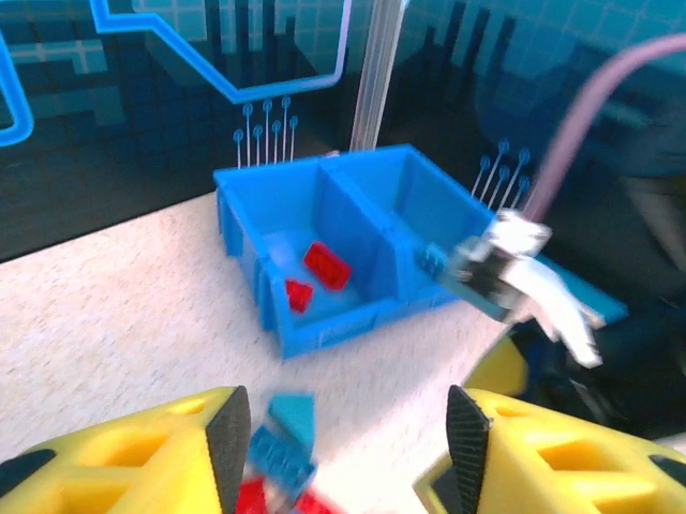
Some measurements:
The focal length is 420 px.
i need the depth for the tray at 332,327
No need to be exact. 43 centimeters
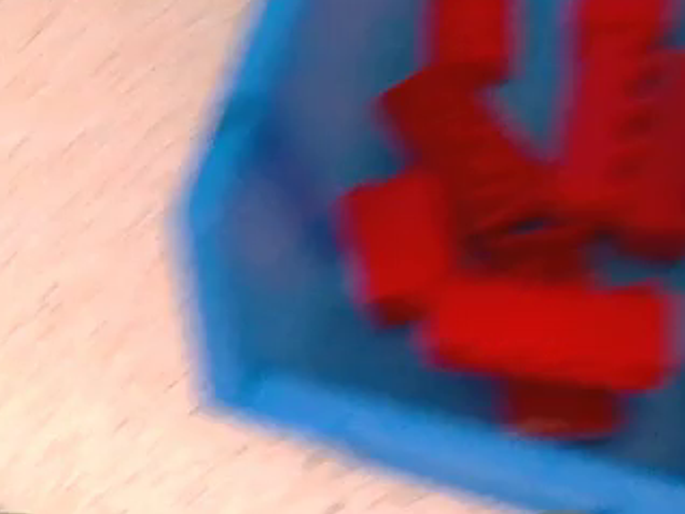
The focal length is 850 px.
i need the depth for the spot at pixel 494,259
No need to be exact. 28 centimeters
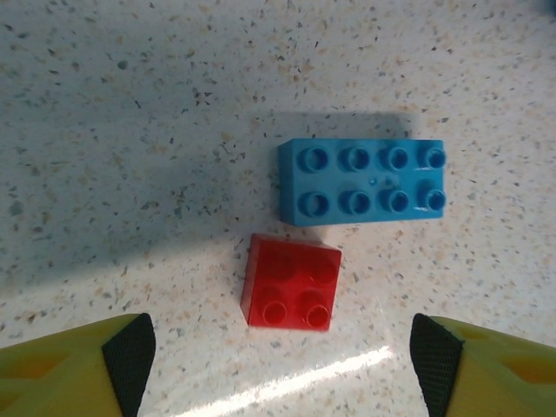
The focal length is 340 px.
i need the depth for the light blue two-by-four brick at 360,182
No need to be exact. 13 centimeters
